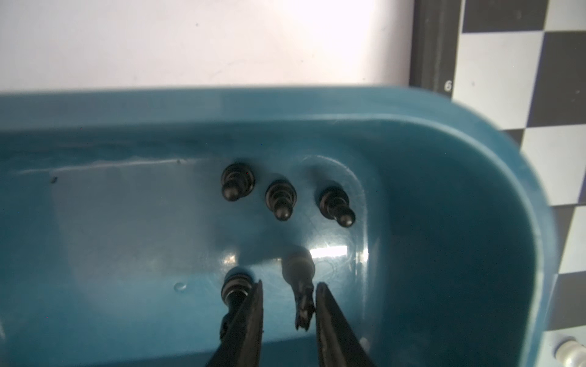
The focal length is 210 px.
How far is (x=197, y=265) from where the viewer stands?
110 millimetres

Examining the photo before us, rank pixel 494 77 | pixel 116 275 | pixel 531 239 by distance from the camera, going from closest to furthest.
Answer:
pixel 531 239 < pixel 494 77 < pixel 116 275

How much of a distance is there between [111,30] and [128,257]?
0.10 metres

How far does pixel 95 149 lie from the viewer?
88 mm

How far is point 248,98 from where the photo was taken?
1.42 inches

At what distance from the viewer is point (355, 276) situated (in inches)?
4.51

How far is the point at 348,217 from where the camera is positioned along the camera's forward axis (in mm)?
86

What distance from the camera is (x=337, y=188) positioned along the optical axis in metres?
0.10

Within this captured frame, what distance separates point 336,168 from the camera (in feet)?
0.33

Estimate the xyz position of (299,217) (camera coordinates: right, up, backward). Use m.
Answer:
(0.005, -0.019, -0.107)

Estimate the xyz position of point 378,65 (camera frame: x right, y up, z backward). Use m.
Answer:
(0.042, 0.050, -0.098)

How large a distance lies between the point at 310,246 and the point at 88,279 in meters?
0.12

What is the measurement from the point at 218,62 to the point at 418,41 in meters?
0.08

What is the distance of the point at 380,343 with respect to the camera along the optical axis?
0.11 metres

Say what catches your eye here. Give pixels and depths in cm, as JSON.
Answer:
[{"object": "blue tray", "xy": [475, 191], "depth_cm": 5.3}, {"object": "black pawn", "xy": [235, 285], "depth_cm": 10.7}]

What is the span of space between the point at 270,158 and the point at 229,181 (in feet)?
0.08

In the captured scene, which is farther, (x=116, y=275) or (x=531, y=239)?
(x=116, y=275)

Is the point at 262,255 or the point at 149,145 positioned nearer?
the point at 149,145
